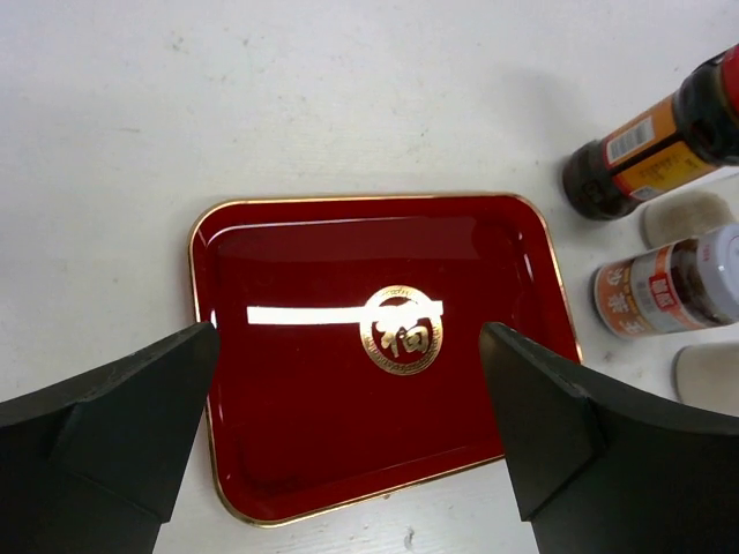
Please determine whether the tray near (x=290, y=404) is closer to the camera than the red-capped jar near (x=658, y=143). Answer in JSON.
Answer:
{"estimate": true}
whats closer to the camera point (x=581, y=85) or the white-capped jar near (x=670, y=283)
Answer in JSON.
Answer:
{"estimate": "white-capped jar near (x=670, y=283)"}
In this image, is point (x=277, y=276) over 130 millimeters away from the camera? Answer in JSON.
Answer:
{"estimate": true}
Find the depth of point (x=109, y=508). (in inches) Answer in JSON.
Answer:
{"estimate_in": 3.5}
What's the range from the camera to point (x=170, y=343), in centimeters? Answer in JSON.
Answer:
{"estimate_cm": 12.2}
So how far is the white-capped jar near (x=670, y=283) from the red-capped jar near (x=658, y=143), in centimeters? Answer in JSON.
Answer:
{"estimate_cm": 9.1}
